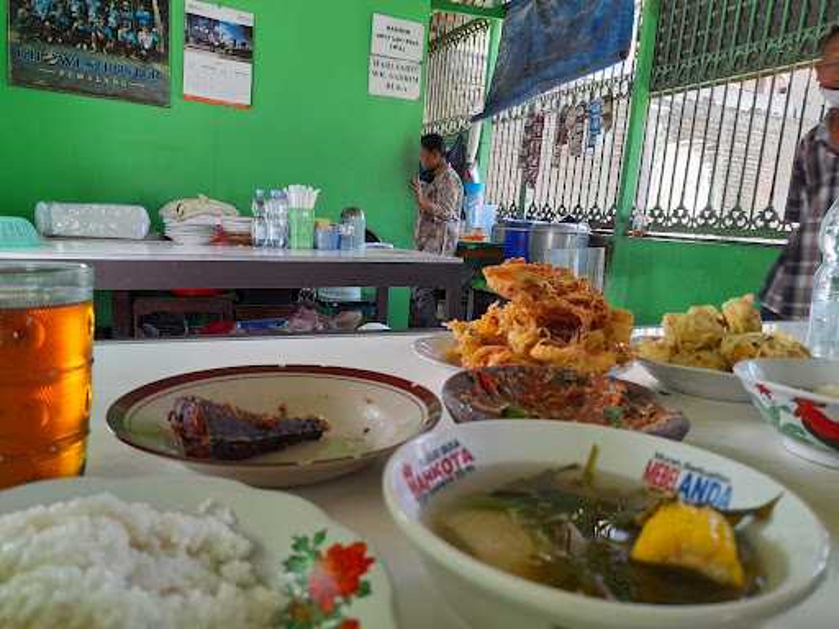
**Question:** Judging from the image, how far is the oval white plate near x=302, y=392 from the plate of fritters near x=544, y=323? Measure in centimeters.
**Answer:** 22.2 centimeters

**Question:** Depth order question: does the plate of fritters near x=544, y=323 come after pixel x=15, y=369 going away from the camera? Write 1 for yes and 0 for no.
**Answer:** 1

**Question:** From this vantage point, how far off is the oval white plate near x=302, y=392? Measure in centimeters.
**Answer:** 58.8 centimeters

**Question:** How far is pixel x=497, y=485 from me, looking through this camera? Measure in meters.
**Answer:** 0.451 meters

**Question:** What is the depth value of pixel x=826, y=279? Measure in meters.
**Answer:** 0.913 meters

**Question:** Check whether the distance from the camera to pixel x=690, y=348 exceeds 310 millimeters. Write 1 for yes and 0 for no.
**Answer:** 1

